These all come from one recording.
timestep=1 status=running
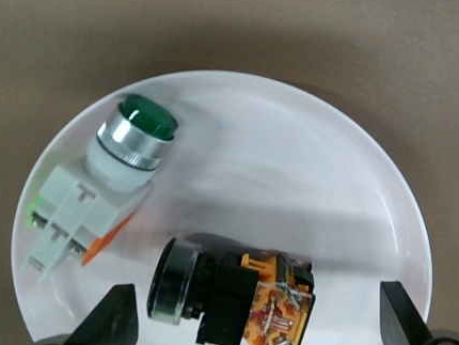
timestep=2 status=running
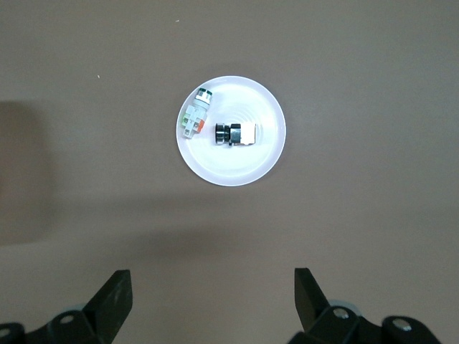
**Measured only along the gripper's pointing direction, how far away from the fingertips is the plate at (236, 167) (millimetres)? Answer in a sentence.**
Only counting the approach direction, the plate at (236, 167) is forward of the fingertip plane by 328 mm.

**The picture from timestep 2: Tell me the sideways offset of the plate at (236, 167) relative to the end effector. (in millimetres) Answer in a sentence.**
Relative to the jaws, the side-to-side position of the plate at (236, 167) is 24 mm right.

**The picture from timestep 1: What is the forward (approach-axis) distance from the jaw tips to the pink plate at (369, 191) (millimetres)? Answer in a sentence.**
In the gripper's forward direction, the gap from the tips to the pink plate at (369, 191) measures 23 mm.

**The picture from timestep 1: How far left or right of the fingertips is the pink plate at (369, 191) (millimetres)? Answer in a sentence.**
In the left-right direction, the pink plate at (369, 191) is displaced from the claw by 48 mm right.

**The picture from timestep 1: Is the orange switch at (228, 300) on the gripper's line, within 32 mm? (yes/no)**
yes

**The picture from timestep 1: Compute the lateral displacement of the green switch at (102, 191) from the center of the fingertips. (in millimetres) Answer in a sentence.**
With respect to the gripper tips, the lateral displacement of the green switch at (102, 191) is 59 mm left.

